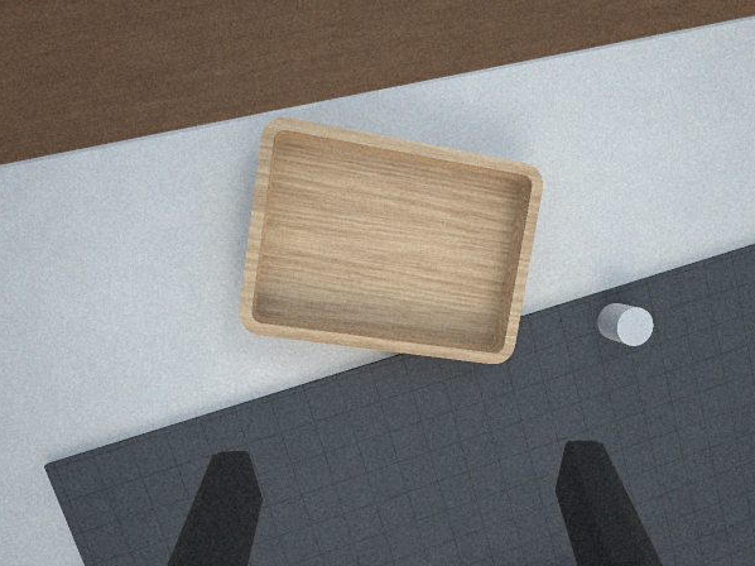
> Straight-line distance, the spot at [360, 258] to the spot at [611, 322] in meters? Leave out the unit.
0.124
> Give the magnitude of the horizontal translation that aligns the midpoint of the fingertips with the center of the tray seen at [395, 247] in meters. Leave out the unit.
0.054
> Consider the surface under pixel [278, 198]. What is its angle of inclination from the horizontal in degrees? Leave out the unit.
1
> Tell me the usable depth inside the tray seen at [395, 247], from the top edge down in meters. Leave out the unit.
0.015
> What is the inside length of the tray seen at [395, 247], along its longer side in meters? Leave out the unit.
0.111
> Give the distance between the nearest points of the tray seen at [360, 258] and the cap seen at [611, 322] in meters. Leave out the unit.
0.049
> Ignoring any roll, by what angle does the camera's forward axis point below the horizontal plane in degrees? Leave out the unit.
83
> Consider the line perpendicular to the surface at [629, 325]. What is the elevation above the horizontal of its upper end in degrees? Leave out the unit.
90
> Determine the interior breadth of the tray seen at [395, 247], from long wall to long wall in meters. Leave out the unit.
0.079
